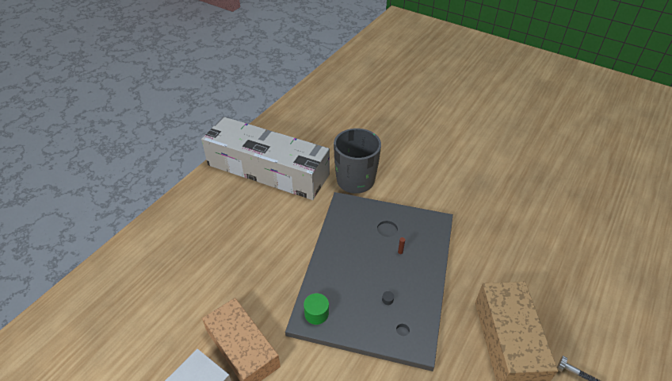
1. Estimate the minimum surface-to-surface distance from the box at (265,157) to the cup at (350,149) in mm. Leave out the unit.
6
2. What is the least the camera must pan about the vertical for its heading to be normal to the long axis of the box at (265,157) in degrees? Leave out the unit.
24
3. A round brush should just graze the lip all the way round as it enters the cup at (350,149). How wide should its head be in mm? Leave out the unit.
51
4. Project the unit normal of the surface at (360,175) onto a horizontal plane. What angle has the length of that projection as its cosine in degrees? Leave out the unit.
4
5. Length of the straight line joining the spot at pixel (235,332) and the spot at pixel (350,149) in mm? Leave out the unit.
274
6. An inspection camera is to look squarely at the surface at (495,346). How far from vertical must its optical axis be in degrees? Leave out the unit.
90
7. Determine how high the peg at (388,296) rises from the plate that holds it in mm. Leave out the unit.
7
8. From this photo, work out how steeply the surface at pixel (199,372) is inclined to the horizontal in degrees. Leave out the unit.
0
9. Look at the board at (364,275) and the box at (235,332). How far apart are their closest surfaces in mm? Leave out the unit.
22
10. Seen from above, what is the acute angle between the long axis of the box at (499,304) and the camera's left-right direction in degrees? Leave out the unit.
87
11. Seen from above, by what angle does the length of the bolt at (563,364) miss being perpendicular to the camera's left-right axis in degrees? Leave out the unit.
58
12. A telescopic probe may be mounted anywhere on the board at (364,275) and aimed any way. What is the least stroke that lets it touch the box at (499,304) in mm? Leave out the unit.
33
